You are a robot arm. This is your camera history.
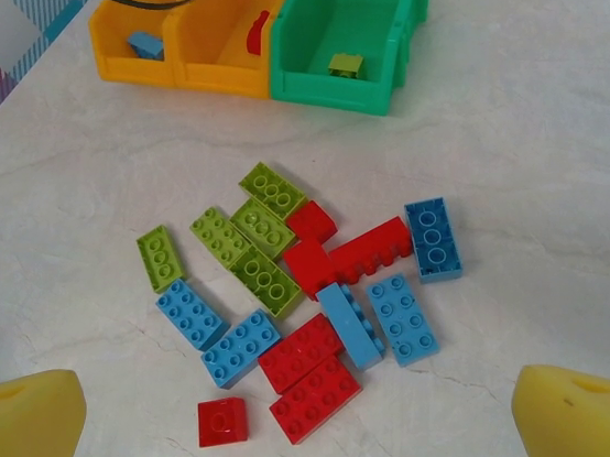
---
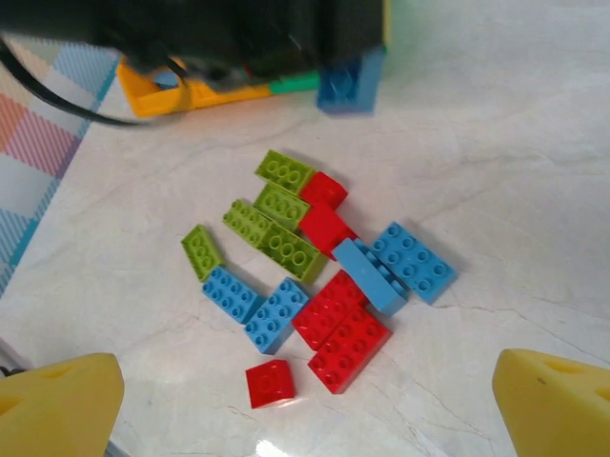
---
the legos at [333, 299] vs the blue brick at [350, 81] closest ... The blue brick
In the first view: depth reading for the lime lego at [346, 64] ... 42.4 cm
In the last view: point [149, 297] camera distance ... 43.8 cm
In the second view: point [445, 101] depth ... 34.3 cm
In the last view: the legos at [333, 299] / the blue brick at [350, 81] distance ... 17.2 cm
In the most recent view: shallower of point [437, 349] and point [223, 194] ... Point [437, 349]
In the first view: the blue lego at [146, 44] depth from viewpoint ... 51.6 cm
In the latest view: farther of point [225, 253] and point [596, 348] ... Point [225, 253]
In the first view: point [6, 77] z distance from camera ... 65.6 cm
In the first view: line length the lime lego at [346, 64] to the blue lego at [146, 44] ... 25.8 cm
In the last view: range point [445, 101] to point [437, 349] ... 22.0 cm
